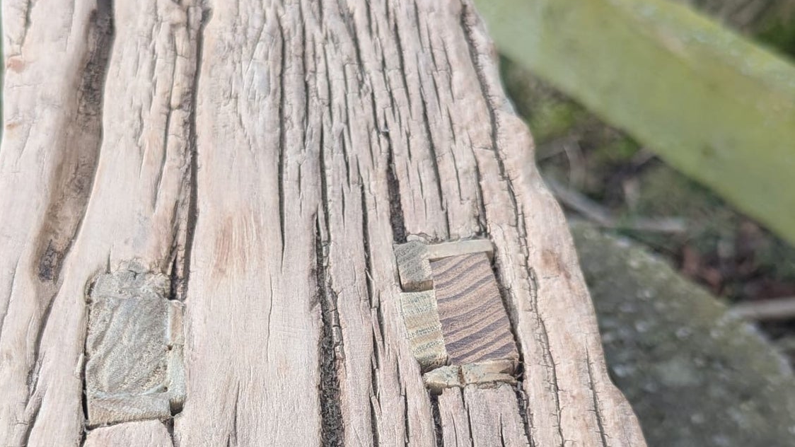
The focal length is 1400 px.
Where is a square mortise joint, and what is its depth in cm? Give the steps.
Location: (134, 349)
Edges: (132, 266), (132, 420)
Size in the image = 420 - 266 = 154 px
Real size ≈ 4.2 cm
Depth = focal length · real size / size in the image = 1400 · 4.2 / 154 = 38.2 cm
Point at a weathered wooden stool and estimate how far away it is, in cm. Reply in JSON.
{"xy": [270, 308], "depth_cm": 39.0}
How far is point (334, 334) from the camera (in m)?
0.387
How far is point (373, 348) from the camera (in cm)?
38.3
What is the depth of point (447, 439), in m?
0.367
